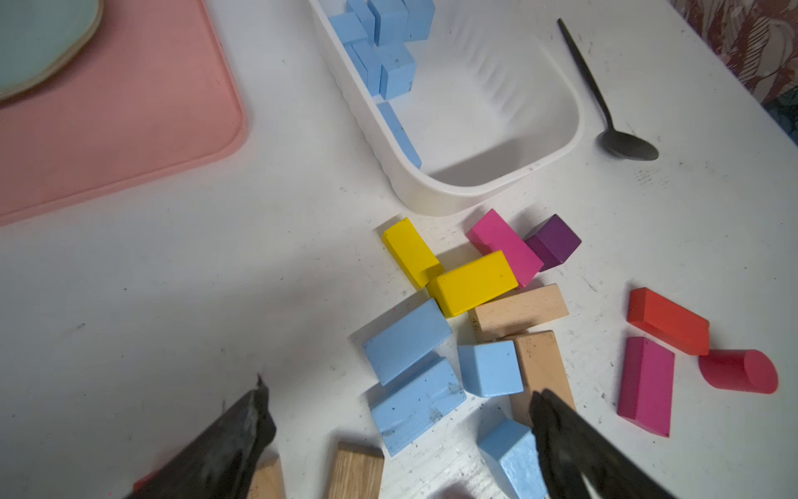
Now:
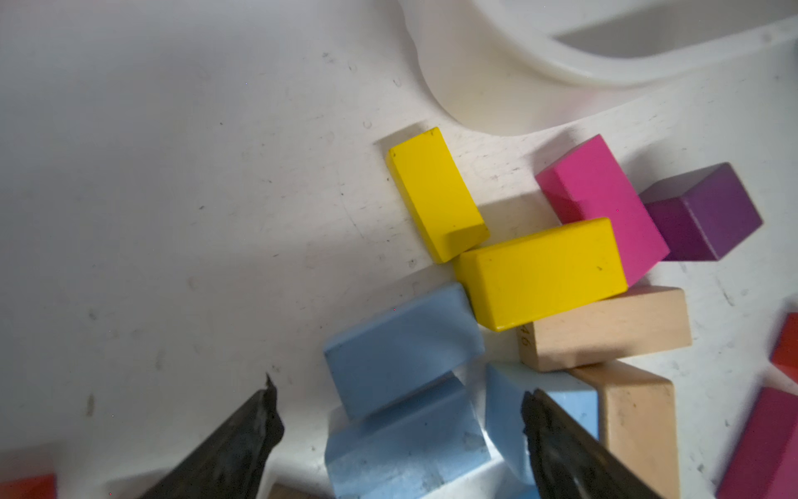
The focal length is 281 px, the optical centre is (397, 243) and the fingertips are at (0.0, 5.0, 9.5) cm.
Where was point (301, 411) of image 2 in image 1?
[350, 392]
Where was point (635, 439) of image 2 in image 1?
[539, 365]
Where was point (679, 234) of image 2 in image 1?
[543, 254]
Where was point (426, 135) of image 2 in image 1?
[402, 222]
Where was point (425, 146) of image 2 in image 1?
[402, 228]
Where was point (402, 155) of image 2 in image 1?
[390, 234]
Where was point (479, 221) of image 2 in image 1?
[437, 262]
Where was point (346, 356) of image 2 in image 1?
[375, 347]
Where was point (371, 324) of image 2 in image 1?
[387, 327]
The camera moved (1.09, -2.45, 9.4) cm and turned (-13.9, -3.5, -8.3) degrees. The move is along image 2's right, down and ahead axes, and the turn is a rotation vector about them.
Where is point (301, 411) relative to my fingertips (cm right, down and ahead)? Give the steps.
In image 1: (350, 392)
Lens distortion: small
Without the rotation = (350, 392) rotated by (13.9, 3.5, 8.3) degrees = (356, 306)
Parallax in y = 306 - 411 = -105 px
Pixels from centre = 306 - 243 = 63 px
Depth = (focal length × move down - pixels from centre × move ahead) / parallax = (281 × (-2.45) - 63 × 9.4) / (-105) = (-688.45 - 592.2) / (-105) = -1280.65 / (-105) = 12.2 cm
Right of the camera ≈ -4.1 cm
Down from the camera ≈ 6.8 cm
From the fingertips = (right, down, depth) - fingertips = (-4.1, 6.8, 12.2) - (0.0, 5.0, 9.5) = (-4.1, 1.8, 2.7) cm
Would closing now pinch that exact spot? no
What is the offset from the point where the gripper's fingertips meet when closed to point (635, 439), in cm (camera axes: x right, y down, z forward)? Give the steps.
In image 1: (539, 365)
Lens distortion: small
Without the rotation = (539, 365) rotated by (13.9, 3.5, 8.3) degrees = (535, 312)
Parallax in y = 312 - 439 = -127 px
Pixels from centre = 312 - 243 = 69 px
Depth = (focal length × move down - pixels from centre × move ahead) / parallax = (281 × (-2.45) - 69 × 9.4) / (-127) = (-688.45 - 648.6) / (-127) = -1337.05 / (-127) = 10.5 cm
Right of the camera ≈ 8.9 cm
Down from the camera ≈ 6.9 cm
From the fingertips = (right, down, depth) - fingertips = (8.9, 6.9, 10.5) - (0.0, 5.0, 9.5) = (8.9, 1.9, 1.0) cm
Would closing now pinch that exact spot? no
